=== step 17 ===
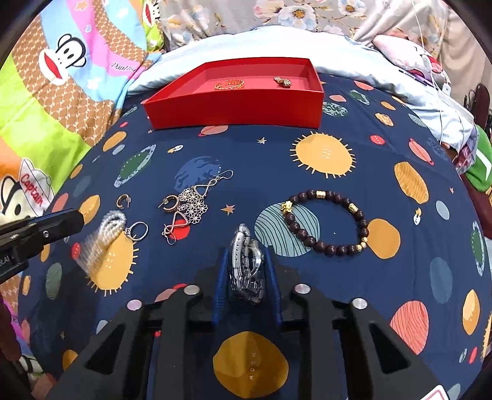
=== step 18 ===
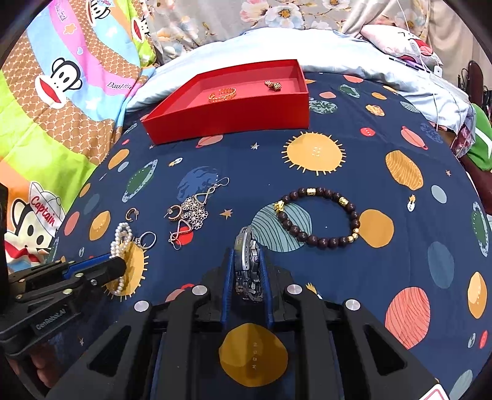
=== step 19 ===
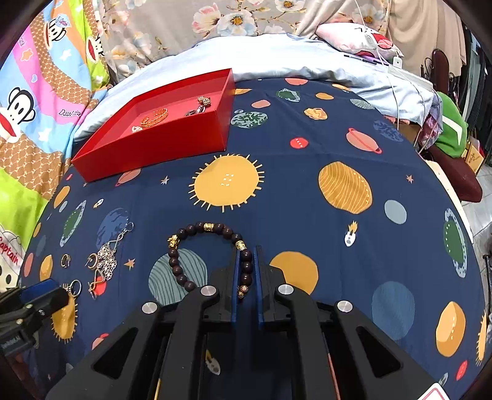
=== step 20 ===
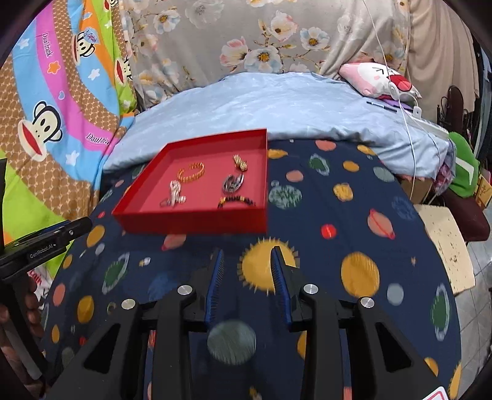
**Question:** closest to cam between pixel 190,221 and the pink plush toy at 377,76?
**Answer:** Looks like pixel 190,221.

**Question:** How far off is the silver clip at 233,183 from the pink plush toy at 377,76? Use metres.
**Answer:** I get 0.915 m.

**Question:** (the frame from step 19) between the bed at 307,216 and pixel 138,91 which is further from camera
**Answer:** Pixel 138,91, it's more distant.

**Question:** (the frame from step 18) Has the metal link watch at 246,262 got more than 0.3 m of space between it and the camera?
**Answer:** Nope.

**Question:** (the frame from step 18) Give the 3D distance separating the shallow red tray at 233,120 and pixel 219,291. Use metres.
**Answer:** 0.211 m

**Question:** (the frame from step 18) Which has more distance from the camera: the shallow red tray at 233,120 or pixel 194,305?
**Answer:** The shallow red tray at 233,120, by depth.

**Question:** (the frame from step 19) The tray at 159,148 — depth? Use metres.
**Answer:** Depth: 0.194 m.

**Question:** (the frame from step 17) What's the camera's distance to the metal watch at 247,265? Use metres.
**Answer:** That's 0.112 m.

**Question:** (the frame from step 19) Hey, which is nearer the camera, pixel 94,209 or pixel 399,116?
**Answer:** Looks like pixel 94,209.

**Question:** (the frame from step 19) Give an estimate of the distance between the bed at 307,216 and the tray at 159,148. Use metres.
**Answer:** Just about 0.171 m.

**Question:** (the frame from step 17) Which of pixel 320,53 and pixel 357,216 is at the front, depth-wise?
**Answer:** Looks like pixel 357,216.

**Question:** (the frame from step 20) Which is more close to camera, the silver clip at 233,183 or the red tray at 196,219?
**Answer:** Looks like the red tray.

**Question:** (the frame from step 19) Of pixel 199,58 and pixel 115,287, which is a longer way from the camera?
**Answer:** Pixel 199,58 is deeper.

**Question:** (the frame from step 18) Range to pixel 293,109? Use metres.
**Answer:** I'd estimate 0.200 m.

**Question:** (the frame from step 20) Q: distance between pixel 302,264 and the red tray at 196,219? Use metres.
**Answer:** Straight line: 0.140 m.

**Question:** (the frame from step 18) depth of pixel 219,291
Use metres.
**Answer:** 0.076 m or so.

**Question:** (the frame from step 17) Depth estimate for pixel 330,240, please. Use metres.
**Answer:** Its depth is about 0.131 m.

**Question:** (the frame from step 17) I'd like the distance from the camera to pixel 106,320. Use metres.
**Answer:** About 0.104 m from the camera.

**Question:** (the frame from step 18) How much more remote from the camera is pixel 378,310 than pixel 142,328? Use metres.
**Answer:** Just about 0.045 m.

